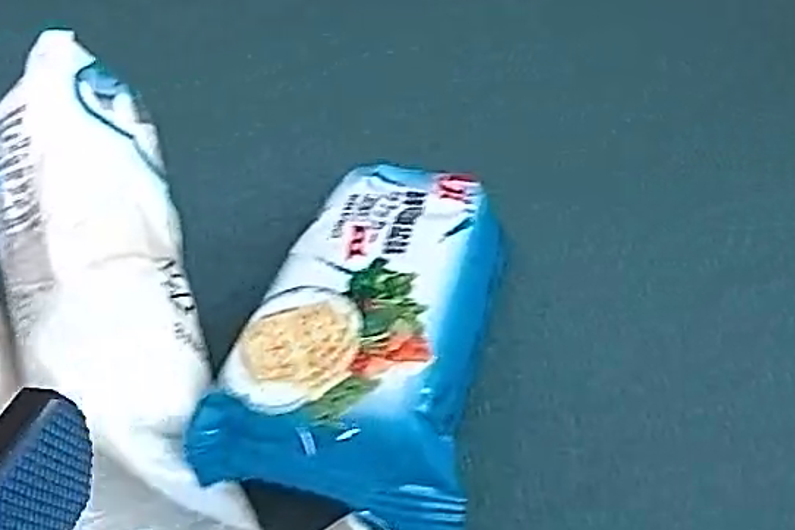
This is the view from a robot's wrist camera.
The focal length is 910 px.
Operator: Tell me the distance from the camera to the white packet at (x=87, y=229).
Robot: 17.7 cm
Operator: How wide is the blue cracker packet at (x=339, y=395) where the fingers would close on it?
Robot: 4.7 cm
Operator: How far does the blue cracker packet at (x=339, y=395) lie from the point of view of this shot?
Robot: 16.1 cm
